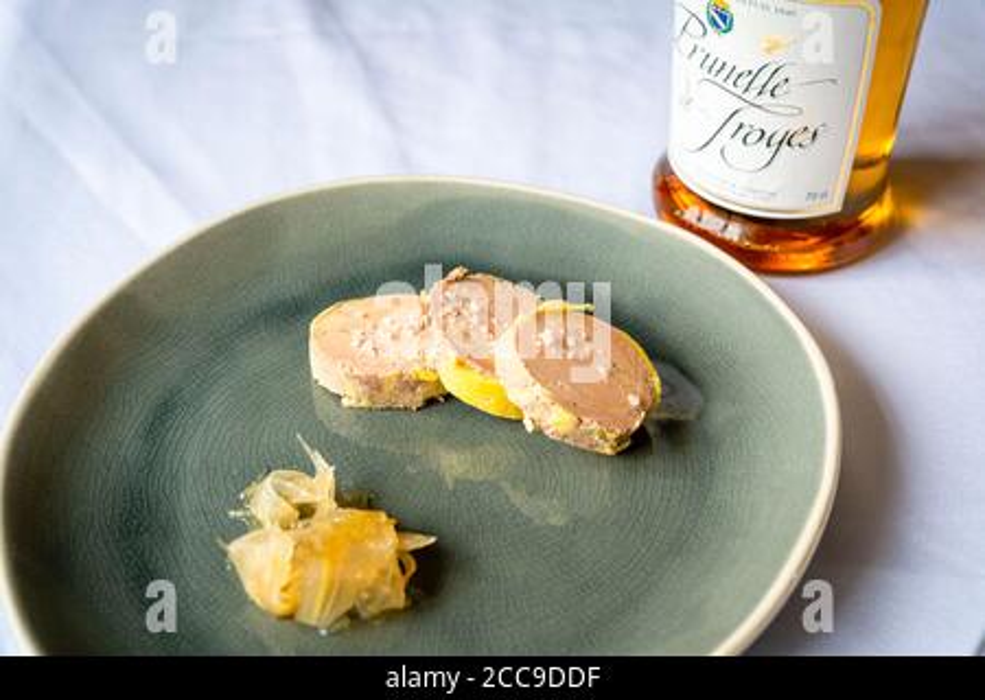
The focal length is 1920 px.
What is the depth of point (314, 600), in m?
0.529
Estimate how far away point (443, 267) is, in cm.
64.3
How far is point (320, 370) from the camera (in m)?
0.604
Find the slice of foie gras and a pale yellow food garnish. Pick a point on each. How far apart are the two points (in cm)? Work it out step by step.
Slice of foie gras: at (576, 377), depth ~ 58.7 cm
Pale yellow food garnish: at (320, 552), depth ~ 53.1 cm
Gap across the image ~ 8.8 cm
Depth gap = 58.7 - 53.1 = 5.6 cm
Straight-line distance = sqrt(gap across the image**2 + depth gap**2) = sqrt(8.8**2 + 5.6**2) = 10.4 cm
